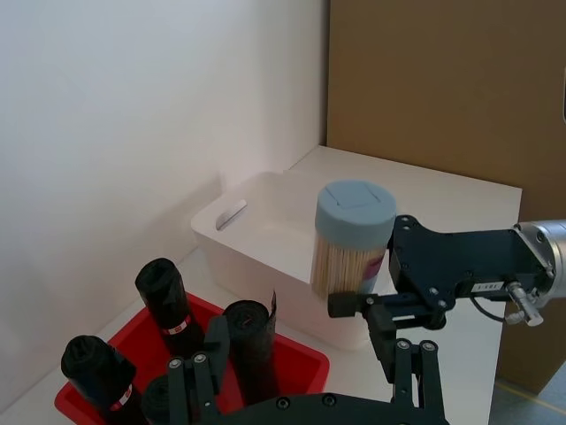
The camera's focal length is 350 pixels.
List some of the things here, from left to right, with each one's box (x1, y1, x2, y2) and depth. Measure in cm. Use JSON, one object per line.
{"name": "red plastic bin", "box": [55, 294, 330, 425], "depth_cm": 40.1}
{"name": "black trash bag roll", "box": [61, 336, 148, 425], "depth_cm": 30.4}
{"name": "black trash bag roll", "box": [135, 259, 204, 359], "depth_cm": 35.8}
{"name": "black trash bag roll", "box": [142, 375, 170, 425], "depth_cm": 25.3}
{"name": "white plastic bin", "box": [191, 171, 369, 350], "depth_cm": 65.1}
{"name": "black trash bag roll", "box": [224, 294, 279, 406], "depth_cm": 30.7}

